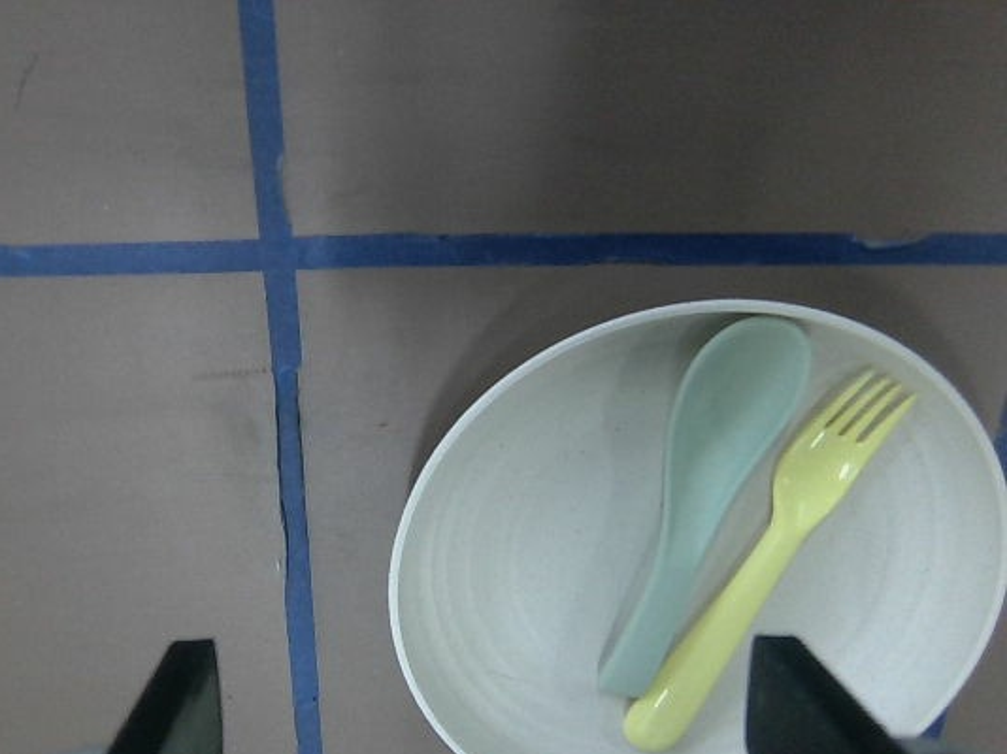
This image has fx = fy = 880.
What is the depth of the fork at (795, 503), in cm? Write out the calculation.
Physical span ~ 15.5 cm
Edge pixels: (630, 742), (884, 375)
Apparent span = sqrt((884 - 630)**2 + (742 - 375)**2) = 446 px
Depth = focal length * physical span / apparent span = 880 * 15.5 / 446 = 30.6 cm
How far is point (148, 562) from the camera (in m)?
0.314
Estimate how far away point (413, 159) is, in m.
0.260
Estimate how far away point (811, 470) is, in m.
0.281
